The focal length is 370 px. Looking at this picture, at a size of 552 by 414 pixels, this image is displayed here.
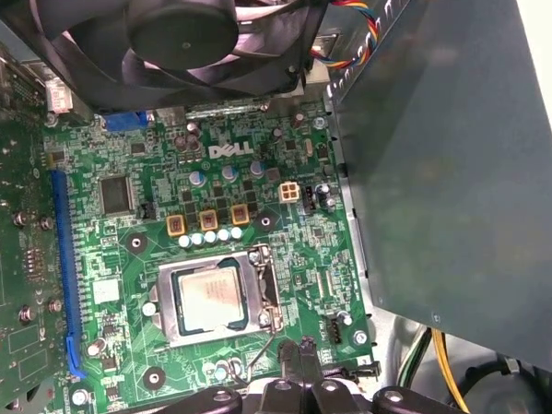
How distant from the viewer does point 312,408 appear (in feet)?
0.354

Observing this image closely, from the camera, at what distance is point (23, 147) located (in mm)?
173

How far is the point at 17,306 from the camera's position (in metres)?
0.149

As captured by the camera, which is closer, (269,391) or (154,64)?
(269,391)

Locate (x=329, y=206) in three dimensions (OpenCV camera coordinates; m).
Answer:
(0.032, -0.001, 0.215)

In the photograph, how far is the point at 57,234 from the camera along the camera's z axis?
0.633 feet

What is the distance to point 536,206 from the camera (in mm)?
94

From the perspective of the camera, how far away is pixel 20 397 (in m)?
0.150

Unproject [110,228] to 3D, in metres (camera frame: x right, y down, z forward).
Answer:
(-0.095, 0.012, 0.208)

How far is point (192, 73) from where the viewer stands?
0.521ft

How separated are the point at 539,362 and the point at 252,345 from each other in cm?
14.2

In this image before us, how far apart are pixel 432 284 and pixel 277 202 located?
0.328 feet

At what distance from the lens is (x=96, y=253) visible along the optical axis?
0.205 metres

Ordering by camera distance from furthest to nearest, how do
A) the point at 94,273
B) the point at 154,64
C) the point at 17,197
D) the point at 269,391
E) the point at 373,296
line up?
the point at 373,296 → the point at 94,273 → the point at 17,197 → the point at 154,64 → the point at 269,391

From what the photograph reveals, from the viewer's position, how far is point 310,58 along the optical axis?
0.194 metres

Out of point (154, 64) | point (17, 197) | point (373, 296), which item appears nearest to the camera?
point (154, 64)

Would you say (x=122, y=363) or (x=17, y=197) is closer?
(x=17, y=197)

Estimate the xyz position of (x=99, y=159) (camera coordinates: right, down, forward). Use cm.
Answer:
(-10.3, -2.8, 21.2)

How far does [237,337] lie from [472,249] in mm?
137

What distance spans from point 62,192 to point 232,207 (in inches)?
3.71

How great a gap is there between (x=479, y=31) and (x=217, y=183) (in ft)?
0.497

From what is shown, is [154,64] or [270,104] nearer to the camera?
[154,64]

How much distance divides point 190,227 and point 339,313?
0.102 meters
